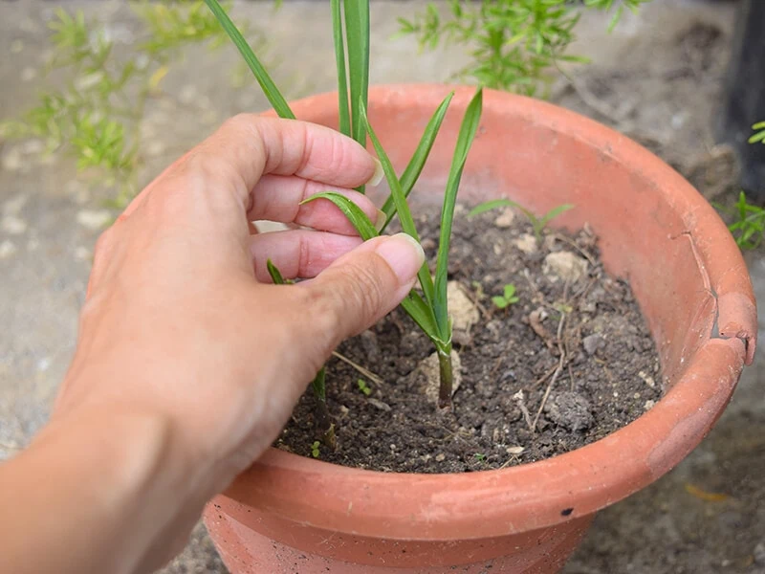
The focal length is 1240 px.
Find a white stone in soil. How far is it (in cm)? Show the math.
Position in the image: (461, 308)
Endpoints: (450, 281), (469, 332)
Apparent span = √((469 - 450)² + (332 - 281)²) = 54 px
Actual span ≈ 2.4 cm
Depth = focal length · actual span / apparent span = 1240 · 2.4 / 54 = 55.1 cm
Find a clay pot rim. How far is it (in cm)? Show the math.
Position in the image: (550, 474)
Endpoints: (347, 532), (726, 230)
Apparent span = √((726 - 347)² + (532 - 230)²) = 485 px
Actual span ≈ 16.9 cm
Depth = focal length · actual span / apparent span = 1240 · 16.9 / 485 = 43.2 cm
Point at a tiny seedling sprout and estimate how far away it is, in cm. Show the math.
Position in the image: (527, 212)
Endpoints: (474, 207), (573, 208)
Apparent span = √((573 - 474)² + (208 - 207)²) = 99 px
Actual span ≈ 4.5 cm
Depth = focal length · actual span / apparent span = 1240 · 4.5 / 99 = 56.4 cm
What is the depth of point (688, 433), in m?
0.44
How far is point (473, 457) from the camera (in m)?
0.50
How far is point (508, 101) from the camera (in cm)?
57.1
